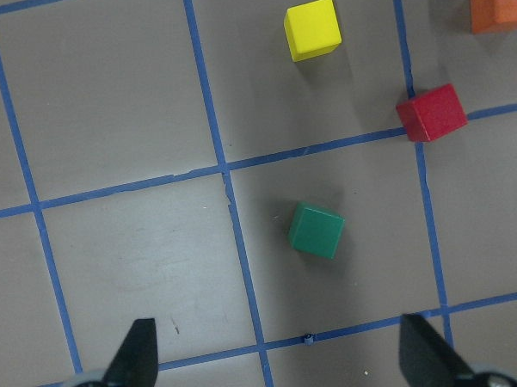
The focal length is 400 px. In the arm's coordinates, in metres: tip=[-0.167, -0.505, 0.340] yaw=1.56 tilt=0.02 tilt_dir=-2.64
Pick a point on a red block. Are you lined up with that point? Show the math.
Red block: pixel (433, 113)
Spot straight below the gripper: (256, 203)
Offset right in the picture ≈ 0.196 m
Offset up in the picture ≈ 0.105 m
Picture right, in the arm's axes = (cos(yaw), sin(yaw)) = (cos(1.56), sin(1.56)) = (0.011, 1.000)
Picture up, in the arm's axes = (-sin(yaw), cos(yaw)) = (-1.000, 0.011)
Move = offset right × picture right + offset up × picture up = 0.196 × (0.011, 1.000) + 0.105 × (-1.000, 0.011) = (-0.103, 0.197) m
New position = tip + move = (-0.167, -0.505) + (-0.103, 0.197) = (-0.270, -0.308) m
Distance to move = √((-0.103)² + 0.197²) = 0.222 m
Lined up (within 0.02 m)? 0.222 ≥ 0.02, so no
